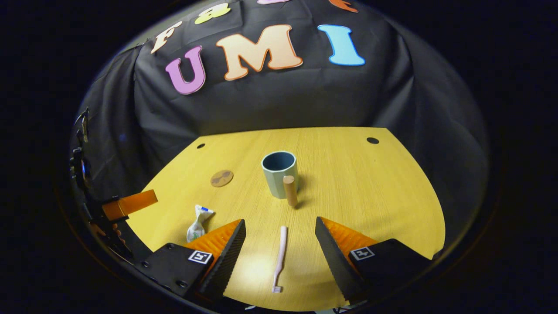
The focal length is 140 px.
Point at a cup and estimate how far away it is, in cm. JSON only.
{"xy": [280, 174], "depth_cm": 27.6}
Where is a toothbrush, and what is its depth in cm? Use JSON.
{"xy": [280, 258], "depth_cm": 19.3}
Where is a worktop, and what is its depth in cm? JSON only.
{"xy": [370, 196], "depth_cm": 27.0}
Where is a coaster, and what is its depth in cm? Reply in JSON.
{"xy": [222, 177], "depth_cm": 43.2}
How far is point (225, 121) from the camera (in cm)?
70.2
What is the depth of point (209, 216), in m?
0.30
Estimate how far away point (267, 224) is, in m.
0.27
